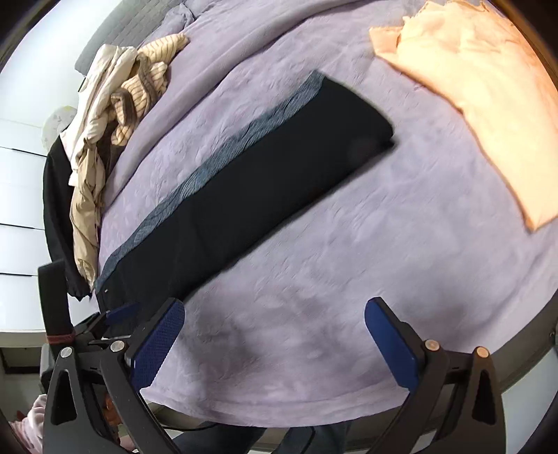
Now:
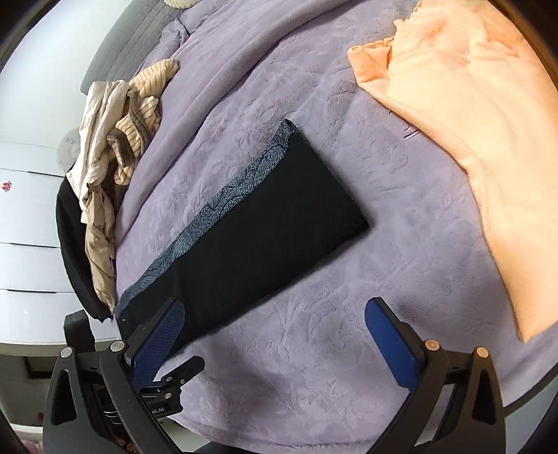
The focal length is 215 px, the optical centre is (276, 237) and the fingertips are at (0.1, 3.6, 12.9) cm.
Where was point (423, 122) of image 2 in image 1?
[429, 78]
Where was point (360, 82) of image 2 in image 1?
[378, 52]
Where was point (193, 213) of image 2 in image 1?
[210, 152]
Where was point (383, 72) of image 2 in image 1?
[394, 49]
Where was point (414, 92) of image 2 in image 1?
[419, 62]
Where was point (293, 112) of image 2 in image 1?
[320, 68]
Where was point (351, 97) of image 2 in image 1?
[369, 61]
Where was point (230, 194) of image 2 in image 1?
[258, 126]
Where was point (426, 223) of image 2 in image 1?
[439, 139]
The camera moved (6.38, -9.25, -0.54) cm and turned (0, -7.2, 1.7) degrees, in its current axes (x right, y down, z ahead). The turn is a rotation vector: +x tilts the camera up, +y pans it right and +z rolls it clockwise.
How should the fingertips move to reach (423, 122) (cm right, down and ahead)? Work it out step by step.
In image 1: (429, 78)
Lens distortion: too large to triangulate
Estimated depth ≈ 13.2 cm
Right of the camera ≈ 12.7 cm
Down from the camera ≈ -9.9 cm
Offset = (right, down, depth) - fingertips = (12.7, -9.9, 13.2) - (0.1, 3.6, 12.9) = (12.6, -13.5, 0.3) cm
Between the fingers? no
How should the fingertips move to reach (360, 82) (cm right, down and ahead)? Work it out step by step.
In image 1: (378, 52)
Lens distortion: too large to triangulate
Estimated depth ≈ 17.0 cm
Right of the camera ≈ 9.0 cm
Down from the camera ≈ -16.4 cm
Offset = (right, down, depth) - fingertips = (9.0, -16.4, 17.0) - (0.1, 3.6, 12.9) = (8.9, -20.0, 4.1) cm
Between the fingers? no
